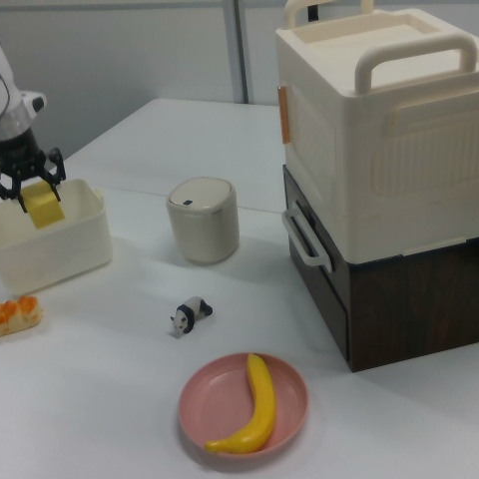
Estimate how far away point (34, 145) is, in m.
1.103
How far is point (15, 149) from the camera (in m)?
1.074
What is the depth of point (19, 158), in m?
1.087
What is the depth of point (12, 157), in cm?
108.3
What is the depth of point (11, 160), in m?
1.087
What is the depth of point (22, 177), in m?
1.141
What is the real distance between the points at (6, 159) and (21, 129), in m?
0.067
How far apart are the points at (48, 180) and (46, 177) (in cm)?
1.2
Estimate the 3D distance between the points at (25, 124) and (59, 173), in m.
0.130
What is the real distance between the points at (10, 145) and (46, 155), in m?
0.085
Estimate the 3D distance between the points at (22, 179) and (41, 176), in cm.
3.5
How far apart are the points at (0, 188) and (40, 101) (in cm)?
18.0
